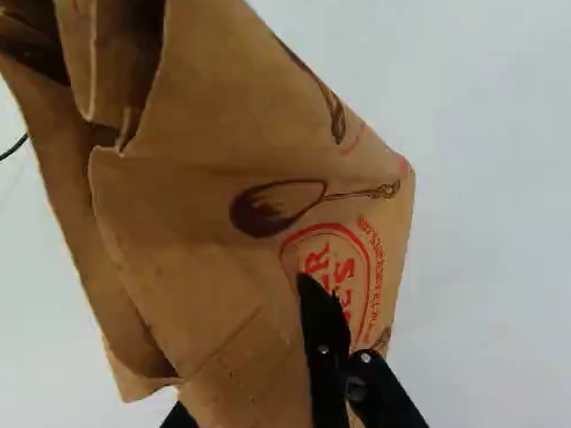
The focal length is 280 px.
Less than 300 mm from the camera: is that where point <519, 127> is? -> no
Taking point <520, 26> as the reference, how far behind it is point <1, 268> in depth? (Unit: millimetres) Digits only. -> 121
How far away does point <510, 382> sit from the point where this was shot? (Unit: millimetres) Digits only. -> 546
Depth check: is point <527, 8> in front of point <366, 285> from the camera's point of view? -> no
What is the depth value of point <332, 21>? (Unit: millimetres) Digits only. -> 648
